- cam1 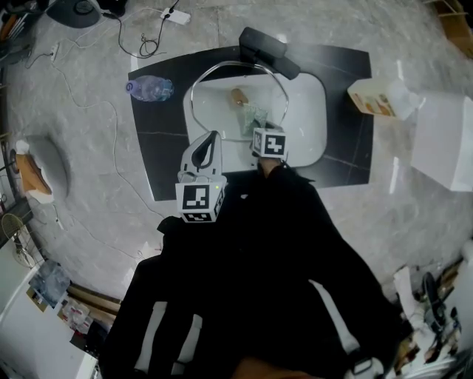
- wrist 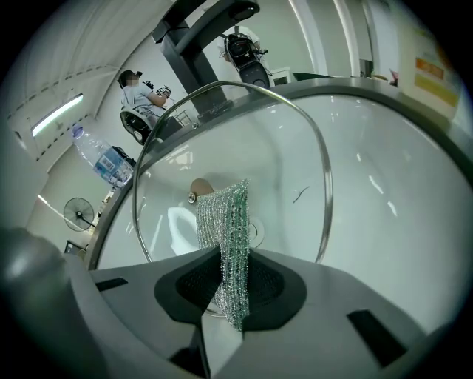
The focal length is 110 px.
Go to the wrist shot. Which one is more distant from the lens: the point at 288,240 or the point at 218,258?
the point at 288,240
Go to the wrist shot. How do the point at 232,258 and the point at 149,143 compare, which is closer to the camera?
the point at 232,258
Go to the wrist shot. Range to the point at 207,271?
7.4 cm
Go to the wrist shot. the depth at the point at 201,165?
17.8 cm
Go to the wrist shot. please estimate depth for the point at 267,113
12.8 cm
